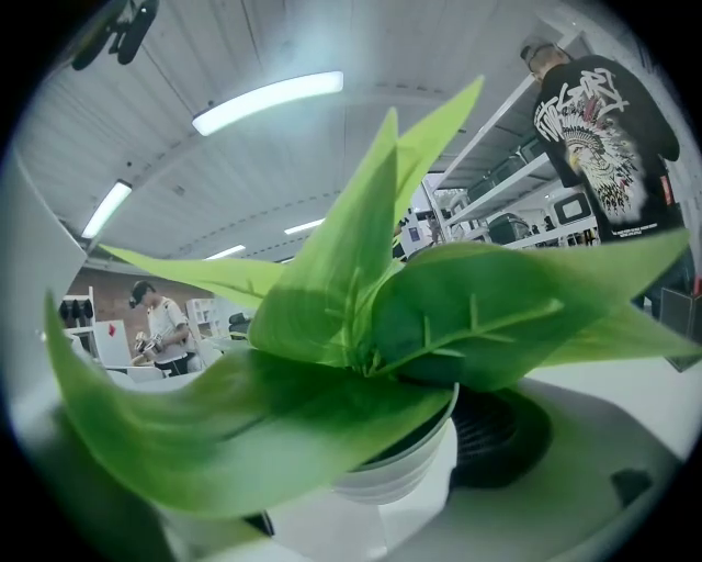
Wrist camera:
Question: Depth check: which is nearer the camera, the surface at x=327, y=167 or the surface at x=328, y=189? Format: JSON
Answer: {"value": "surface at x=327, y=167"}

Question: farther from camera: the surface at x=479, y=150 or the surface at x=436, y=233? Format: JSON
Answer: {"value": "surface at x=436, y=233"}

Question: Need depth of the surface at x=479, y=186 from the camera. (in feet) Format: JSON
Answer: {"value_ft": 4.0}

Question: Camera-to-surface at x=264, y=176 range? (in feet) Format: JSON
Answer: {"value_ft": 6.9}

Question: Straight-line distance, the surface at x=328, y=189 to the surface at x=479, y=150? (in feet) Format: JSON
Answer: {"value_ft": 8.7}

